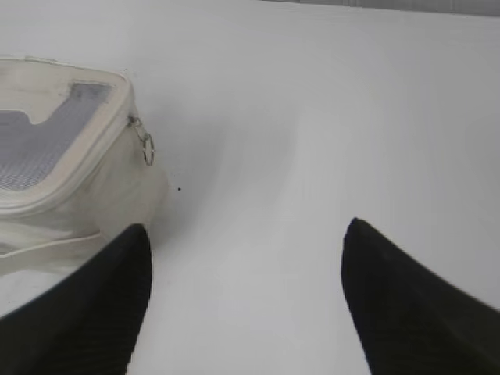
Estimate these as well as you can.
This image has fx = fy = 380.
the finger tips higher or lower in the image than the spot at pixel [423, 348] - higher
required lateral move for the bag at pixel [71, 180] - left
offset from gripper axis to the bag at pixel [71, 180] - left: 115 mm, down: 37 mm
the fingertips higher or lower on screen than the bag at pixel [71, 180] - lower
